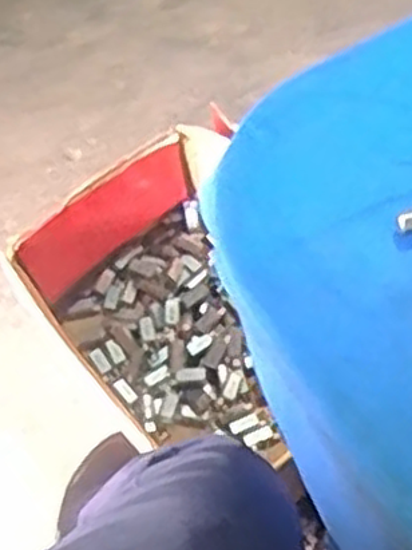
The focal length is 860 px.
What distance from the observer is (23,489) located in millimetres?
1035

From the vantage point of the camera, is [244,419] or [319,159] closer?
[319,159]

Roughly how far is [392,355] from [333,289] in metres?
0.04

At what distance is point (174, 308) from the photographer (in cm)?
108.4

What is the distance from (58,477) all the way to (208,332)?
241mm

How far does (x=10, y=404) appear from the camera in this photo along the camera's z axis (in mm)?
1076

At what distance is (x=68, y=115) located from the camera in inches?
50.75

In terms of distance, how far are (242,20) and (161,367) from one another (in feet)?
1.96

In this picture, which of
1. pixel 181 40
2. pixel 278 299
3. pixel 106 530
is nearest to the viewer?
pixel 278 299

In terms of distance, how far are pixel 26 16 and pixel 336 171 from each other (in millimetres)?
1090

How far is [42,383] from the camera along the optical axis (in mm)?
1074

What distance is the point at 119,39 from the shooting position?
52.89 inches

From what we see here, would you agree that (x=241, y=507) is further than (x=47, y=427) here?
No

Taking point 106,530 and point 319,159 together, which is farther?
point 106,530

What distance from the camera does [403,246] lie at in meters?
0.41

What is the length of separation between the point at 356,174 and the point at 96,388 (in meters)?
0.69

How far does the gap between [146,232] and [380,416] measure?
0.78 meters

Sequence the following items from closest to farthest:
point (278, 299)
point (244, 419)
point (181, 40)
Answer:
point (278, 299) → point (244, 419) → point (181, 40)

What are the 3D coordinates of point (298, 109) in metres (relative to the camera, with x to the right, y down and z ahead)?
(0.049, -0.087, 0.445)

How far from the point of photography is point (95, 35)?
4.391 feet

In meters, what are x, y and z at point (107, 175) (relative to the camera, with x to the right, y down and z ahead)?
(-0.117, -0.119, 1.027)

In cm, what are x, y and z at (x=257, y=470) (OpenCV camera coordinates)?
(3.3, 12.2, 55.8)

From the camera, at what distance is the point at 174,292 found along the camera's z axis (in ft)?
3.61
